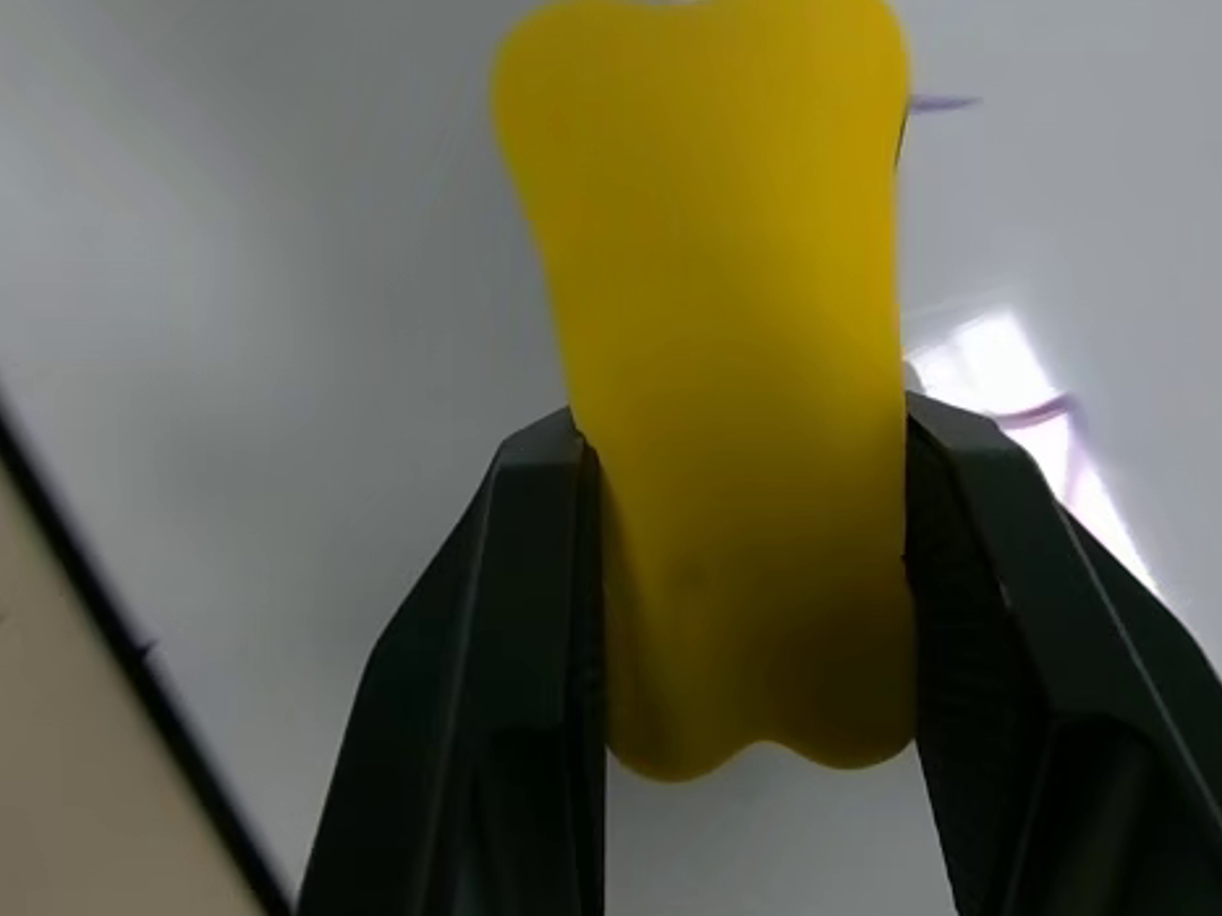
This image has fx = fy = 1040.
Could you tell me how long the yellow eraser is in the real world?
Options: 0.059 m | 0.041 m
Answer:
0.059 m
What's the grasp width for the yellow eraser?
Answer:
0.026 m.
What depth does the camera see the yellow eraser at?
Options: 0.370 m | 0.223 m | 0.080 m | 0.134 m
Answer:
0.080 m
